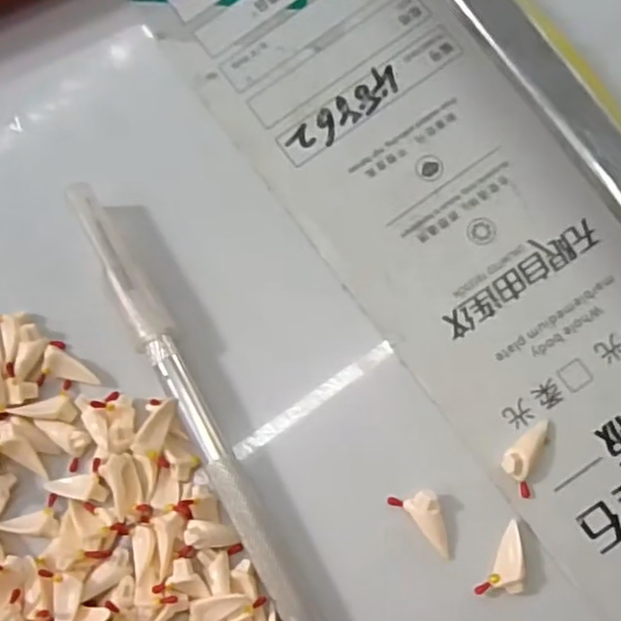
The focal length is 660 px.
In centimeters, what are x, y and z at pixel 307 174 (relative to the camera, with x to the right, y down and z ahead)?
(-0.2, -3.2, 18.6)

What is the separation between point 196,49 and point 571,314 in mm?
121

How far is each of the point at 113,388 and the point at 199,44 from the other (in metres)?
0.097

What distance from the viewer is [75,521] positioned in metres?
0.147

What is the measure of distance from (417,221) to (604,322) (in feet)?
0.171

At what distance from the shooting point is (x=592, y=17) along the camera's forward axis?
198 mm

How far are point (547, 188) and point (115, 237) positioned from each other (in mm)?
110

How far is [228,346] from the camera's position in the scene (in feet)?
0.552

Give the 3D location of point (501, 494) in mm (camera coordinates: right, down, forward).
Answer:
(46, 46, 156)

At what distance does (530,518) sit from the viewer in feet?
0.506

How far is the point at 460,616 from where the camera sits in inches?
5.73

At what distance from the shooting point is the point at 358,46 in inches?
7.84

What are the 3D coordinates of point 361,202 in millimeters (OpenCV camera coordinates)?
(12, -24, 183)

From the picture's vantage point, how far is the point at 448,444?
0.526 ft

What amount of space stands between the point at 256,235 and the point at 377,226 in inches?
1.23

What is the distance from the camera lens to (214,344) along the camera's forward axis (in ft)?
0.551

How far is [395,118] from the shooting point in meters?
0.191
